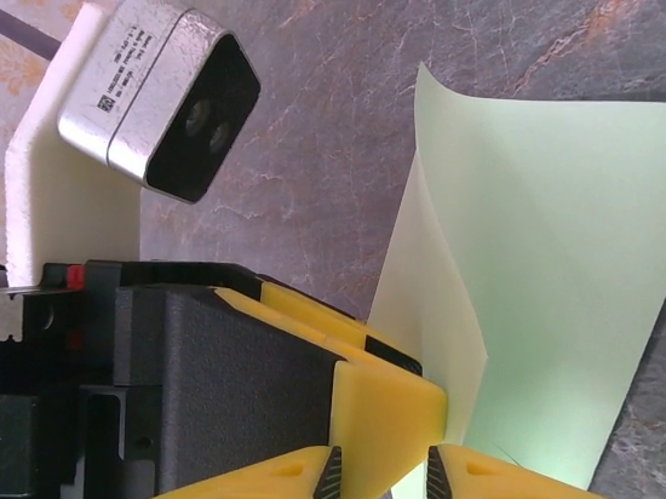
Report the distance the paper located at x=564, y=205 lies ahead of the fingertips along the gripper's heading. Report lengths in cm. Round it.
~5 cm
lateral offset of the paper located at x=564, y=205 from the gripper fingers (cm)? Round it.
right by 5 cm
Point the gripper at the paper located at x=564, y=205: going by the camera picture, up or down?
up
